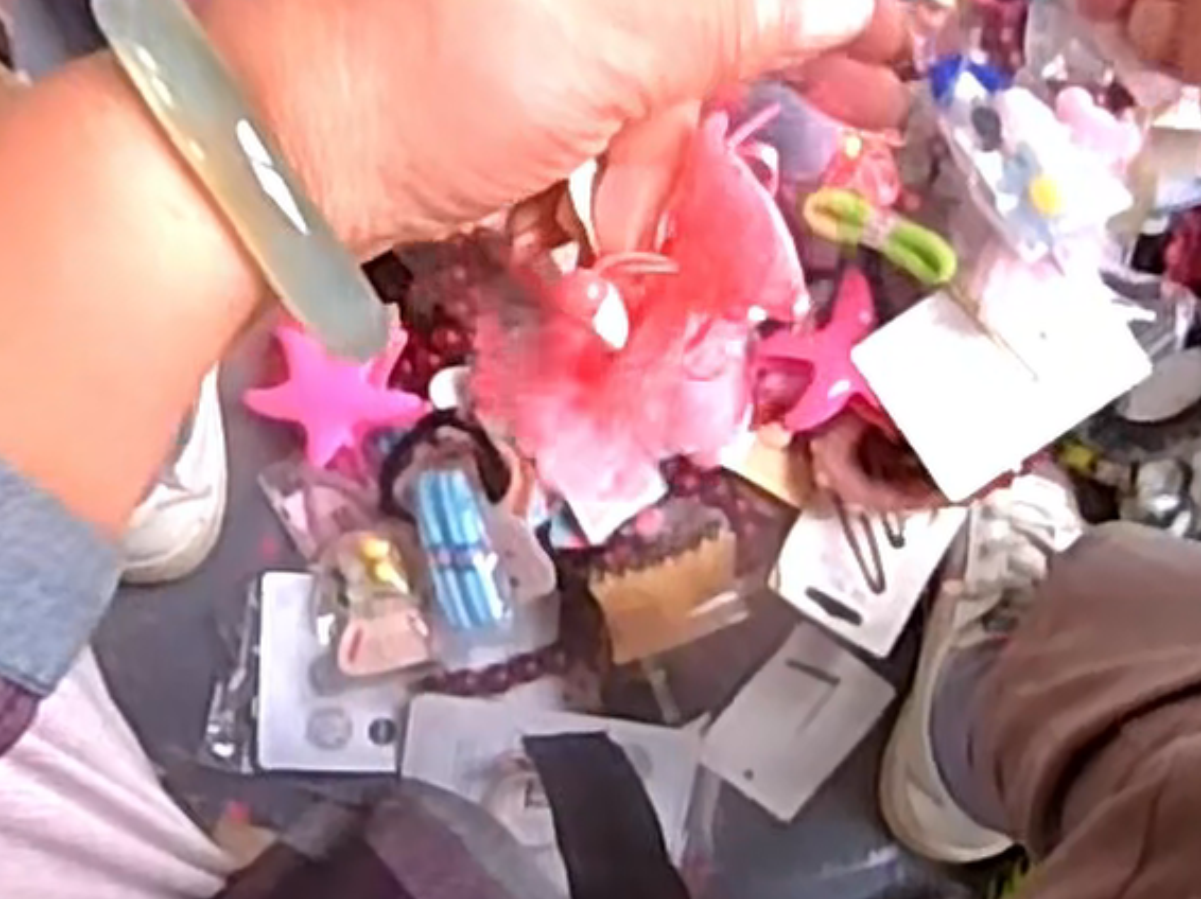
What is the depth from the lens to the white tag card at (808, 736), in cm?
78.2
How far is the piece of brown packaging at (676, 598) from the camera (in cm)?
73.0
